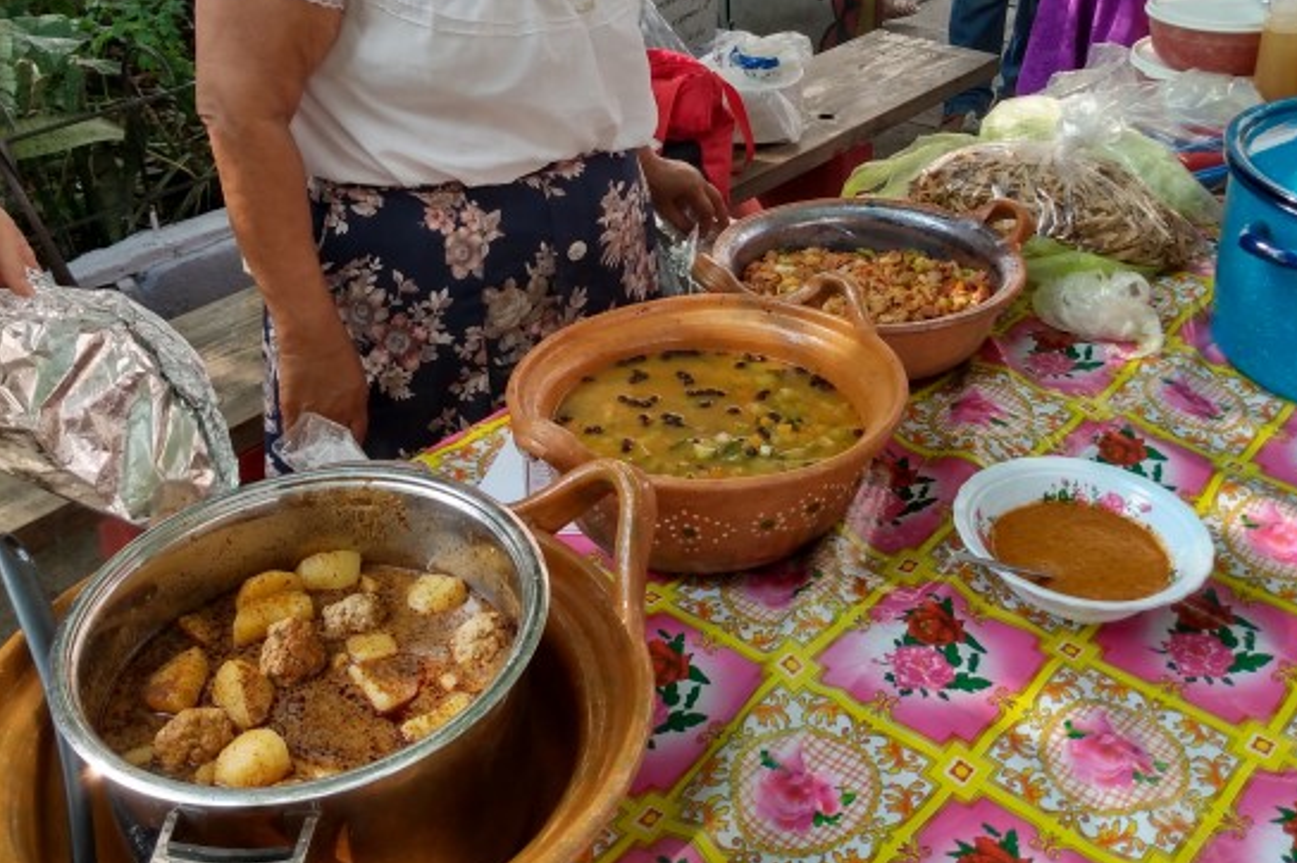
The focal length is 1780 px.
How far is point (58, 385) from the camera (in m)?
1.273
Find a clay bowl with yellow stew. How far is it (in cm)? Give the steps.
Location: (718, 416)
Edges: (509, 406), (895, 425)
Apparent size = √((895 − 509)² + (425 − 406)²) = 386 px
Actual size ≈ 30.1 cm
Distance from the camera = focal length × actual size / apparent size = 1780 × 30.1 / 386 = 138.8 cm
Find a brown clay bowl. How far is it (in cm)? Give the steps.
Location: (723, 501)
Edges: (509, 396), (890, 435)
Apparent size = √((890 − 509)² + (435 − 396)²) = 383 px
Actual size ≈ 29.5 cm
Distance from the camera = focal length × actual size / apparent size = 1780 × 29.5 / 383 = 137.1 cm
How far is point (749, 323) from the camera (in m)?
1.479
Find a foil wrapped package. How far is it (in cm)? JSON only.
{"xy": [70, 404], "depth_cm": 126.7}
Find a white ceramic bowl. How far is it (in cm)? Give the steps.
Location: (1095, 492)
Edges: (959, 492), (1212, 559)
Apparent size = √((1212 − 959)² + (559 − 492)²) = 262 px
Actual size ≈ 20.3 cm
Distance from the camera = focal length × actual size / apparent size = 1780 × 20.3 / 262 = 137.9 cm
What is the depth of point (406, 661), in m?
1.065
